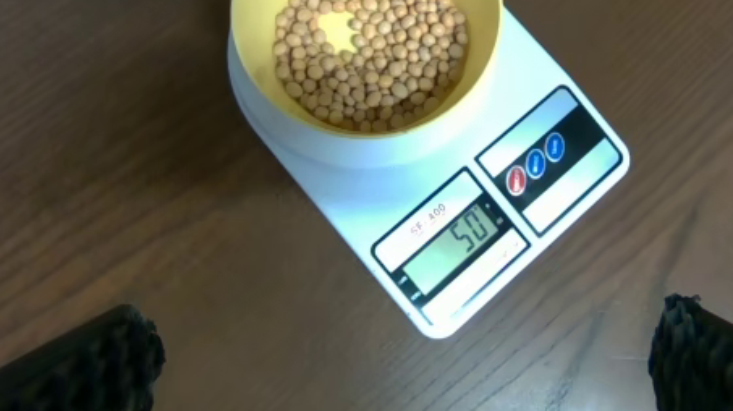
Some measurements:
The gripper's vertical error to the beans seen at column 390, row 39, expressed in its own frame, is six millimetres up.
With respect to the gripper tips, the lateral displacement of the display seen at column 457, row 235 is twenty-five millimetres to the right.
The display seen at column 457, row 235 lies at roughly two hundred seventy-five millimetres from the camera.
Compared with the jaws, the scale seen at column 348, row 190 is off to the left.
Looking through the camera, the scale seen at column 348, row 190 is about two hundred seventy-two millimetres away.
